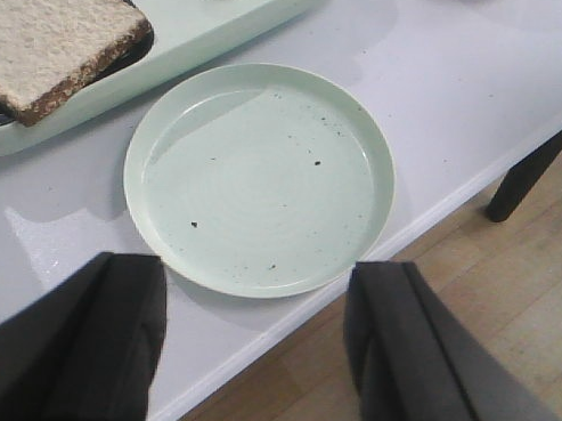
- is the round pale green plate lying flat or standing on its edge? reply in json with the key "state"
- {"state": "lying flat"}
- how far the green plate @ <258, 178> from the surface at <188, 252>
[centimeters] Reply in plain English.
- About 7.3 cm, straight-line.
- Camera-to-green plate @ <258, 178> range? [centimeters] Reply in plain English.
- I'd say 39.5 cm.
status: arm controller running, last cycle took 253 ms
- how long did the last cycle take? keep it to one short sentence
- the last cycle took 253 ms.
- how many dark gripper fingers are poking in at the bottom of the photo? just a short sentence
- there are two gripper fingers.
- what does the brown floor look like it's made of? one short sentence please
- it looks like it's made of wood.
